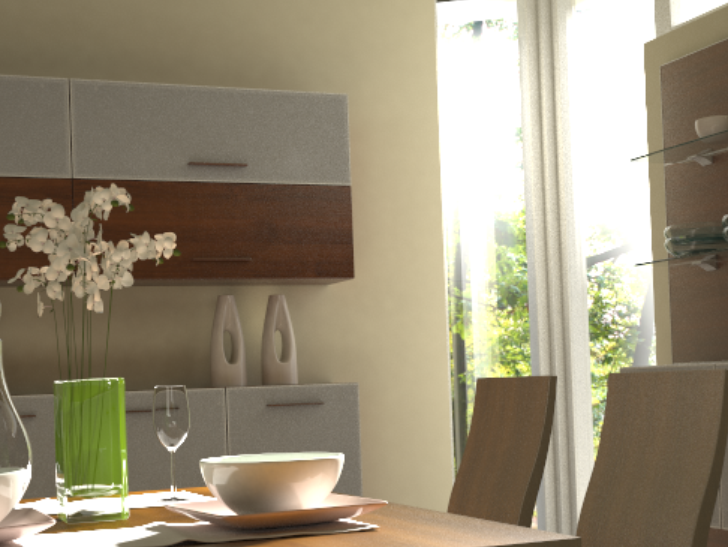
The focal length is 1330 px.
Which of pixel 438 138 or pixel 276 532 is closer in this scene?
pixel 276 532

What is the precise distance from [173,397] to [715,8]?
343 centimetres

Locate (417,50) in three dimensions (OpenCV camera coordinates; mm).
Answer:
(250, -1031, 6222)

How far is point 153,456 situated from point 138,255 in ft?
9.81

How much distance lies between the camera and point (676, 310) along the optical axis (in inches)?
208

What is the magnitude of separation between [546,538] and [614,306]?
4297 mm

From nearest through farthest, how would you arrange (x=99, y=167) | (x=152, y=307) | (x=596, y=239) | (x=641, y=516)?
(x=641, y=516) < (x=99, y=167) < (x=152, y=307) < (x=596, y=239)

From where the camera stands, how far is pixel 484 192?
6415 millimetres

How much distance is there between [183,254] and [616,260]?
197cm

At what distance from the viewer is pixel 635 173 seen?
587 centimetres

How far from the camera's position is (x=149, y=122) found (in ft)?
17.7

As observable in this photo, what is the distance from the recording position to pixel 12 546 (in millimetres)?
1981

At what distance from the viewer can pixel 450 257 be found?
6322 millimetres

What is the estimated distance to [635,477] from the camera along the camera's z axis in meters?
2.38

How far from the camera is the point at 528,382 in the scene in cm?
285

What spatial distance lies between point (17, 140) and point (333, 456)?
346 cm

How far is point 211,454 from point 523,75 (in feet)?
8.21

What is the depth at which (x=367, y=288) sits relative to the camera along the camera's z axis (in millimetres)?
6031

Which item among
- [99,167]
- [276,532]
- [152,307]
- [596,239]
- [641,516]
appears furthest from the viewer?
[596,239]

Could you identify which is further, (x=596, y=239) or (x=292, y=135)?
(x=596, y=239)

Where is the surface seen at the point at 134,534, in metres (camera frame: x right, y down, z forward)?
(-0.36, 0.41, 2.07)

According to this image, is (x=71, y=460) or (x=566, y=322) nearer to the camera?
(x=71, y=460)

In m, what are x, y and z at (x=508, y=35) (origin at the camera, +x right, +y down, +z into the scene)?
(0.71, -1.16, 6.54)
